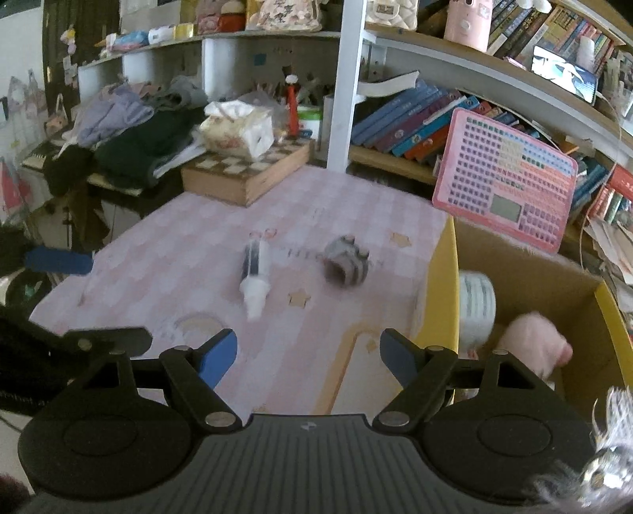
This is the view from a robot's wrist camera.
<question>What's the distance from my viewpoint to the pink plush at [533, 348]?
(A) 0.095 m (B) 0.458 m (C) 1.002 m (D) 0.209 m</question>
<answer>(D)</answer>
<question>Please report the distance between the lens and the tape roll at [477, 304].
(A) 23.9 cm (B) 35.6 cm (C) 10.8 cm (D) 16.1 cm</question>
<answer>(A)</answer>
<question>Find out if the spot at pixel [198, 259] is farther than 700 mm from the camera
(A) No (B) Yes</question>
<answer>(A)</answer>
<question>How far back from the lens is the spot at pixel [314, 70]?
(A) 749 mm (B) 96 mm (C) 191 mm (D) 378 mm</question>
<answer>(A)</answer>
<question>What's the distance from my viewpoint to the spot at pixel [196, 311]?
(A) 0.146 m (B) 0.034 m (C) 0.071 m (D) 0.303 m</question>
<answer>(D)</answer>
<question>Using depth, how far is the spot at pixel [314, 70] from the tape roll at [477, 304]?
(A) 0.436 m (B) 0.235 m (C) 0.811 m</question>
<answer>(C)</answer>
